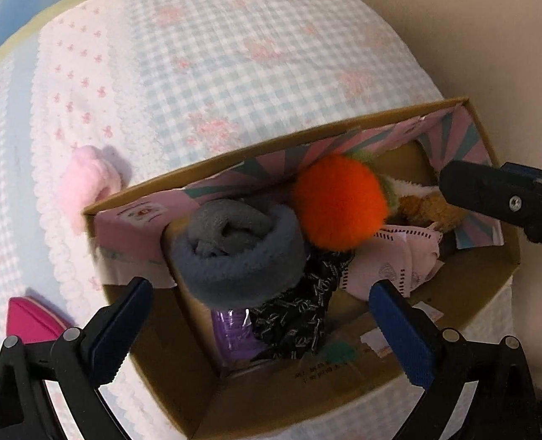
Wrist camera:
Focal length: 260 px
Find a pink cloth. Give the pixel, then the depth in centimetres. (x=395, y=264), 19.0 cm
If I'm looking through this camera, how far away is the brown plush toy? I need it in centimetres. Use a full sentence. The camera sees the brown plush toy at a depth of 20.2 cm.
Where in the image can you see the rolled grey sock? (x=235, y=248)
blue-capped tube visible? No.
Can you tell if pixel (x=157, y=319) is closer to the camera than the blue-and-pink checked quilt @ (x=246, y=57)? Yes.
